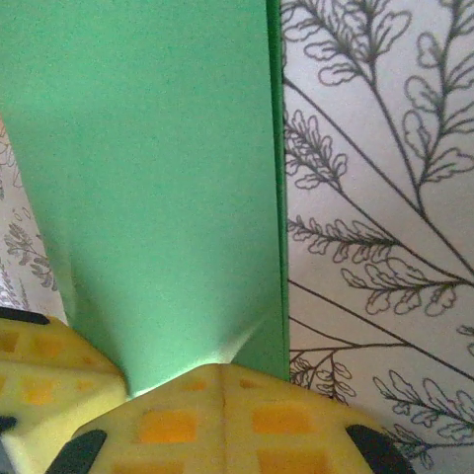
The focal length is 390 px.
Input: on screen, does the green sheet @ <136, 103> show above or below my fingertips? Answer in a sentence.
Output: The green sheet @ <136, 103> appears above the fingertips in the shot.
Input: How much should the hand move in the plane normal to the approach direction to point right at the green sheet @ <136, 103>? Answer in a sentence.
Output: The sideways and vertical offset from the gripper's axis to the green sheet @ <136, 103> is 0.018 m left and 0.063 m up.
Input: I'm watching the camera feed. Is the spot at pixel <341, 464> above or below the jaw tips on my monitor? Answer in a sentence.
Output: In the 2D image, the spot at pixel <341, 464> is below the jaw tips.
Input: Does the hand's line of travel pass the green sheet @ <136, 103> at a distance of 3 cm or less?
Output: No
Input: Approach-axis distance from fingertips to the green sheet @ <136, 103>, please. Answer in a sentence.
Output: Moving straight along its axis, the tool tip reaches the level of the green sheet @ <136, 103> after 0.012 m.
